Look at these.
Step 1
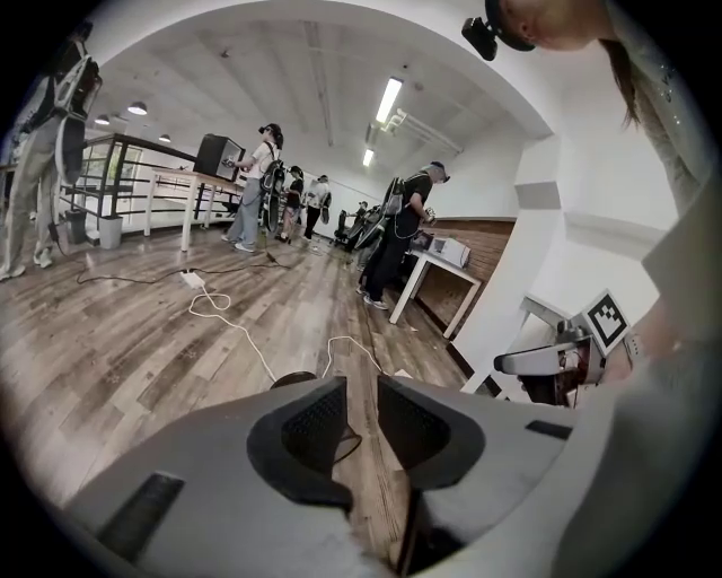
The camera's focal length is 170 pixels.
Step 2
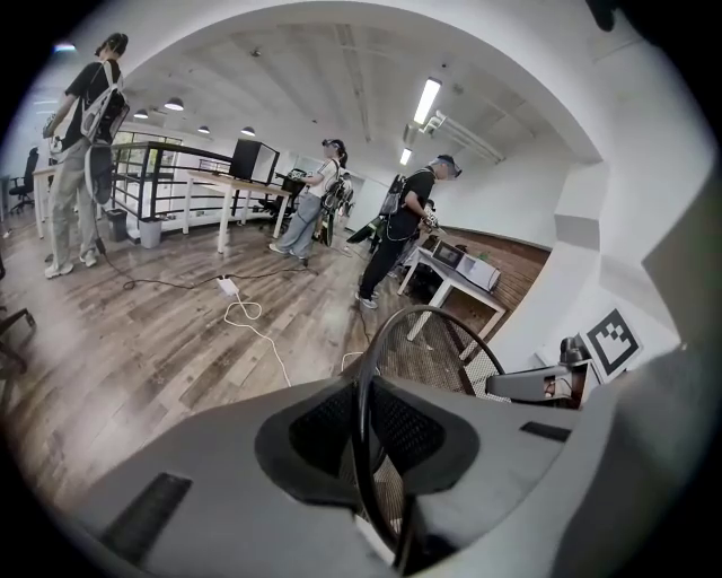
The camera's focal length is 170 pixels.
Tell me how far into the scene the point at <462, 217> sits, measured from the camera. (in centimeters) 278
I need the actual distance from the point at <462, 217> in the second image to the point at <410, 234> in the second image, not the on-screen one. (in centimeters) 206
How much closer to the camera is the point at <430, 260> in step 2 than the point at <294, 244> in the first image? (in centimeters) 149
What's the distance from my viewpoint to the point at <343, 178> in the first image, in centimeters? 493
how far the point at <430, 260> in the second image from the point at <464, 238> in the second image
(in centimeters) 144
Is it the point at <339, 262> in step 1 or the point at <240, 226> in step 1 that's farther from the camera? point at <339, 262> in step 1
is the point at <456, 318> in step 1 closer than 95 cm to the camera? No
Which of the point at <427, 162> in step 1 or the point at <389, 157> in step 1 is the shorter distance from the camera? point at <427, 162> in step 1
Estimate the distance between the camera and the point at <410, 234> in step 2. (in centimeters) 155
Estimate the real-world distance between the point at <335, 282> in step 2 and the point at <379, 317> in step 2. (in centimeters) 73
